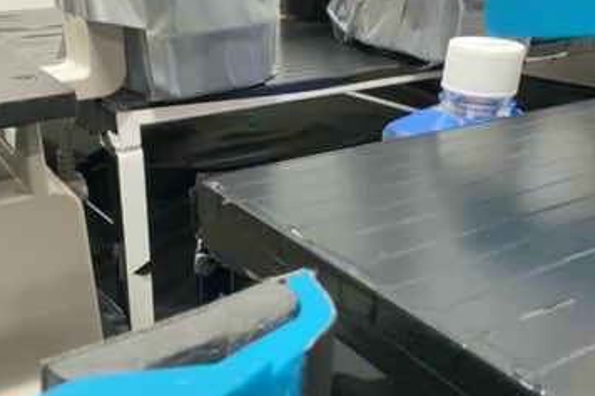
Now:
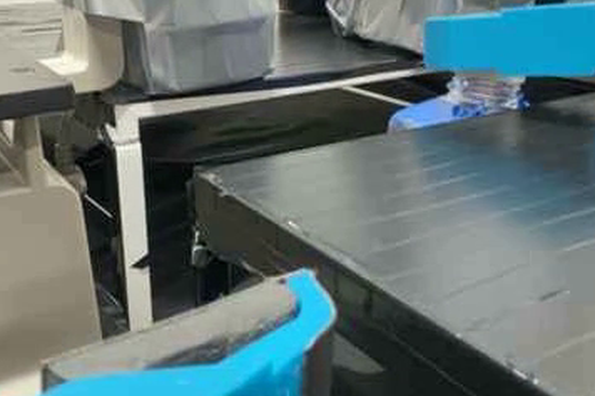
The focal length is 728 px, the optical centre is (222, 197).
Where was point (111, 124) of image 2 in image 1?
[113, 131]
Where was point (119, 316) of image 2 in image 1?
[121, 323]
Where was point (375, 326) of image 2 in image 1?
[379, 335]
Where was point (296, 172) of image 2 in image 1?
[297, 180]
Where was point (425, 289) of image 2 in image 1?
[429, 298]
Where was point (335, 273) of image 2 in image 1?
[338, 281]
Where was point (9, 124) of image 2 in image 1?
[11, 131]
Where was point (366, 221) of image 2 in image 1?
[370, 229]
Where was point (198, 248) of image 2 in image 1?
[200, 255]
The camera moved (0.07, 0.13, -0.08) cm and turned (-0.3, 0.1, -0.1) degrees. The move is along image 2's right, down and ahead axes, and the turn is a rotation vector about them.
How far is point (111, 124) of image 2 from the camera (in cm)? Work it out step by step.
Same point in image 1: (113, 131)
Lens distortion: small
With the camera's turn undone = (113, 131) rotated by (0.3, -0.1, 0.1) degrees = (112, 127)
Disparity in y = 127 - 124 = 3 px, too small to triangulate
Estimated depth ~ 40.9 cm
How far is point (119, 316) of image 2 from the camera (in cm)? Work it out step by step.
Same point in image 1: (121, 323)
Lens distortion: small
With the camera's turn undone = (121, 323) rotated by (0.3, -0.1, 0.1) degrees = (120, 319)
Disparity in y = 319 - 316 = 3 px, too small to triangulate
Estimated depth ~ 46.1 cm
